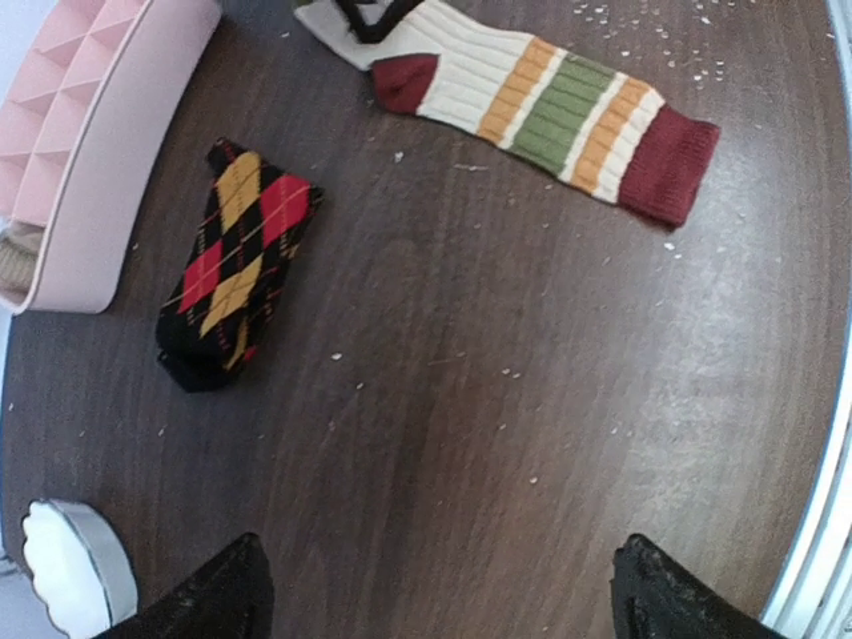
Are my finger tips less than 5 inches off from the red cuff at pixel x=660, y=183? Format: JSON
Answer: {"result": false}
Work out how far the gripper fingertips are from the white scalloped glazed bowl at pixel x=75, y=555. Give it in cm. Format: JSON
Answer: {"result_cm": 34.2}
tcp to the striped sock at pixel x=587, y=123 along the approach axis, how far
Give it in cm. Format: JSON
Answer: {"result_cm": 18.9}
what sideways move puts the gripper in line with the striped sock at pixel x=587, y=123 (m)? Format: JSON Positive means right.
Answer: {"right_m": 0.081}
